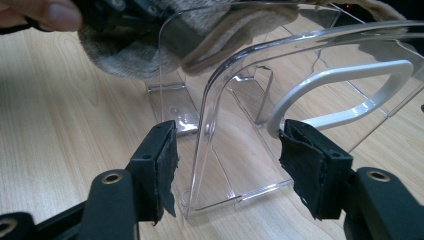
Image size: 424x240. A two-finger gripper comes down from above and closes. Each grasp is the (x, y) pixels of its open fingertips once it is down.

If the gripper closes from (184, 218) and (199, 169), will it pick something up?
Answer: Yes

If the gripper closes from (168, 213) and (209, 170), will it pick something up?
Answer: Yes

